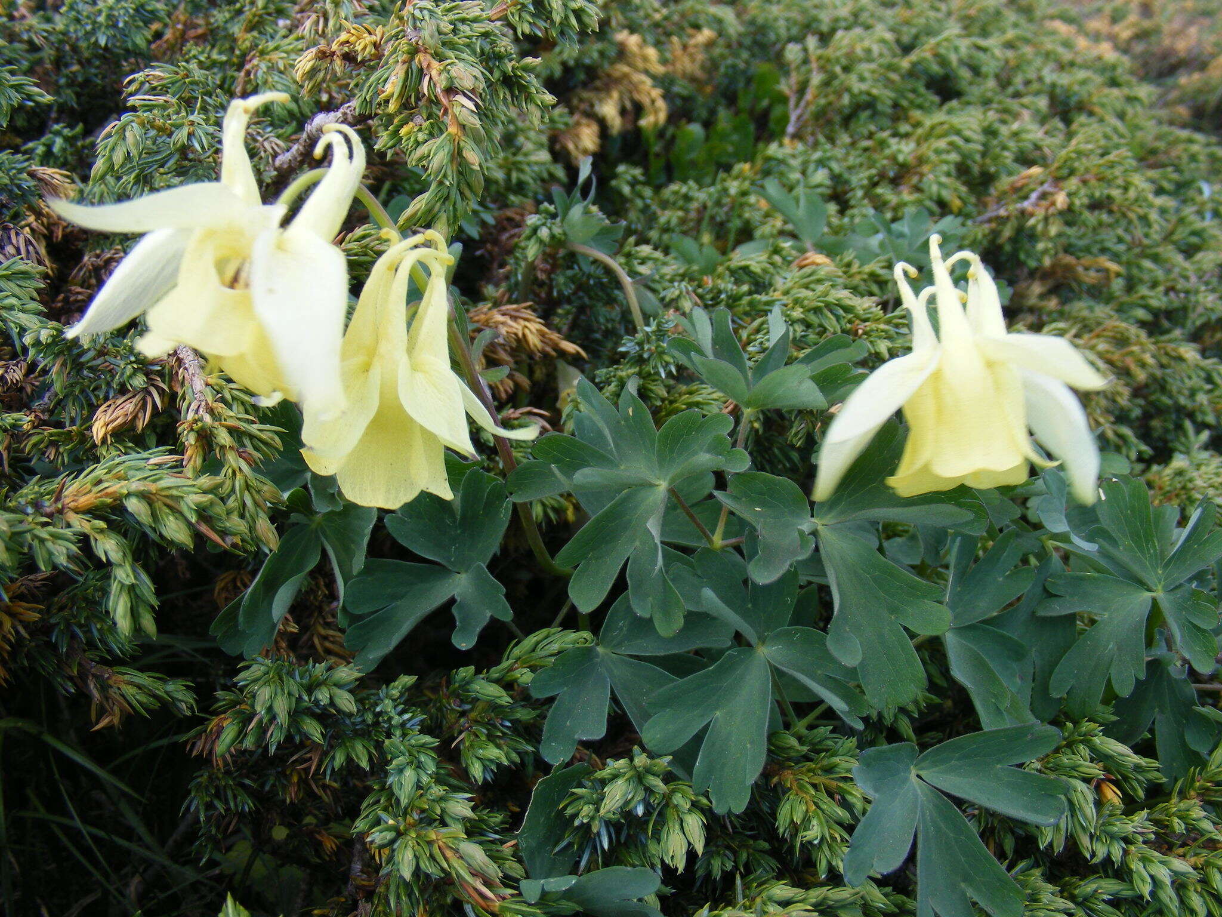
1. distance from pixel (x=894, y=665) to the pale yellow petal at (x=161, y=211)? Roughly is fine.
About 14 cm.
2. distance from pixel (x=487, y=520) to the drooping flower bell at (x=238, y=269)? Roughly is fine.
About 7 cm.
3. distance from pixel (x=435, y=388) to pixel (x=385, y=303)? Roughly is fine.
About 2 cm.
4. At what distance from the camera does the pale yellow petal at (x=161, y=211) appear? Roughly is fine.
About 14 cm.
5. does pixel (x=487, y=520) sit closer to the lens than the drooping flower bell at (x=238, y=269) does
Nope.
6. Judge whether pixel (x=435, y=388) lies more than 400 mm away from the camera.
Nope.
